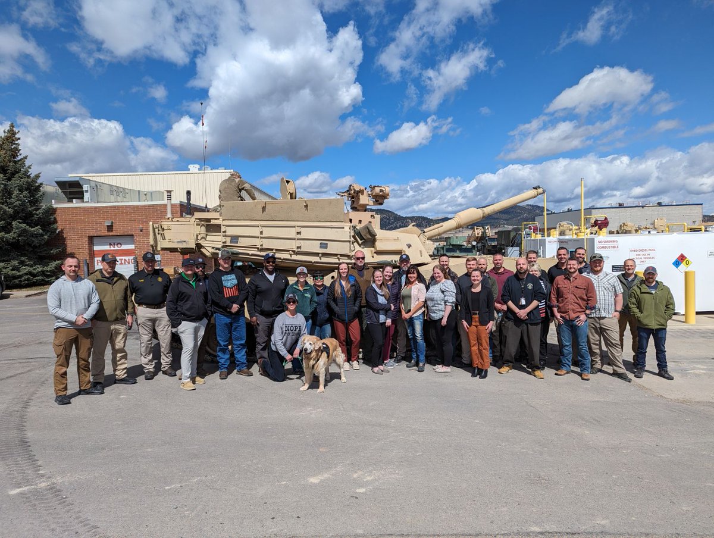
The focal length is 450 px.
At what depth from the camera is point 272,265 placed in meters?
6.83

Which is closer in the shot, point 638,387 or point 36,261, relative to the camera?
point 638,387

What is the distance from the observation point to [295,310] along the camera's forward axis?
21.4 feet

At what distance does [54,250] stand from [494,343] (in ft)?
69.6

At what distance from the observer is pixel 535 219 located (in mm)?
43969

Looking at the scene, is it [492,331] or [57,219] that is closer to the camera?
[492,331]

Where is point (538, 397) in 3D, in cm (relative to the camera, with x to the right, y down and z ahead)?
(232, 164, 574)

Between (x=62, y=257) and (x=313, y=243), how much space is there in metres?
18.9

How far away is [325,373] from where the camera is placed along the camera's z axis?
655 cm

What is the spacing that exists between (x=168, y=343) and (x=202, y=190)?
25.5 meters

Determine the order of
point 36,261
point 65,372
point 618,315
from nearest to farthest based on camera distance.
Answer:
point 65,372 → point 618,315 → point 36,261

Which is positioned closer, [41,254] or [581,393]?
[581,393]

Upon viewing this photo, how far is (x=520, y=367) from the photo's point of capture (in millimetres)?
7281

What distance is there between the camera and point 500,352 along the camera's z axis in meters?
7.65

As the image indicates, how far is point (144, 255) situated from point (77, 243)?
1819cm

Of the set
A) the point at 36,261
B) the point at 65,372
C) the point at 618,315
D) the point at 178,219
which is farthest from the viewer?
the point at 36,261

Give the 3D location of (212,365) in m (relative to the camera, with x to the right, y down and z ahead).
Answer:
(-2.46, 1.65, 7.66)

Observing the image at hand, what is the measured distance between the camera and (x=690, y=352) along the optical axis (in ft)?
26.8

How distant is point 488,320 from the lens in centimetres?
668

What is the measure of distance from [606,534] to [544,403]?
2666 millimetres

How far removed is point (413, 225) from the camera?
412 inches

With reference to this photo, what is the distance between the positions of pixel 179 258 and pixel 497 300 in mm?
18282

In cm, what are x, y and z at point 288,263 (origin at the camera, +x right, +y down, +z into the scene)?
(-128, -11, 844)
